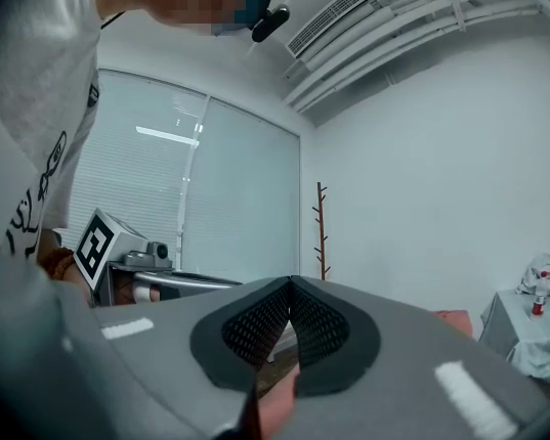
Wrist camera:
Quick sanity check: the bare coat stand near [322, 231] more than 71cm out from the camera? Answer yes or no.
yes
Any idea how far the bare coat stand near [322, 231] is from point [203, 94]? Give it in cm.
162cm
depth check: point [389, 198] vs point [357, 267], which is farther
point [357, 267]
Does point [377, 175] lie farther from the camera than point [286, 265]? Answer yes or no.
no
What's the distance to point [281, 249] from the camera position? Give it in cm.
142cm
